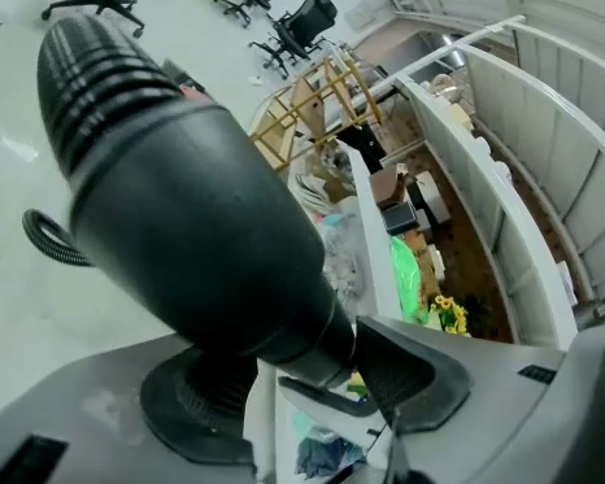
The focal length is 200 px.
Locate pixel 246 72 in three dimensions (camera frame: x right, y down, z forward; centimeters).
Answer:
(-56.6, -163.1, 147.5)

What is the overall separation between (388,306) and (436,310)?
30.6 cm

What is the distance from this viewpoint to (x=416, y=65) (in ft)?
2.598

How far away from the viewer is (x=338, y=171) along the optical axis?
115.9 cm

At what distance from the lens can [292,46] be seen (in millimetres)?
1670

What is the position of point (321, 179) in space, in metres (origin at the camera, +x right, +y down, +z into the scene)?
(0.119, -0.395, 1.201)

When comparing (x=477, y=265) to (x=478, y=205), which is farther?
(x=477, y=265)

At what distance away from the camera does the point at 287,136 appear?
1417 mm

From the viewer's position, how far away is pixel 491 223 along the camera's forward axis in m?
0.611

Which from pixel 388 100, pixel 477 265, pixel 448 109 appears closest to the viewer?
pixel 448 109

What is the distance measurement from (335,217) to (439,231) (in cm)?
66.4

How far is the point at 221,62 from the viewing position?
1.230 meters

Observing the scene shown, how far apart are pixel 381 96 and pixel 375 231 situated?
162.0 cm

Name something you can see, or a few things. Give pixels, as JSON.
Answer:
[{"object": "thick cuff", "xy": [188, 217]}]

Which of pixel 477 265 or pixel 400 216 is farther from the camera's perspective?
pixel 477 265

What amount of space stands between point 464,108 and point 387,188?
4.820 ft

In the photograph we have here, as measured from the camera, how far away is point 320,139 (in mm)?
1035

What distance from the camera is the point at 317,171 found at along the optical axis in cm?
117.5
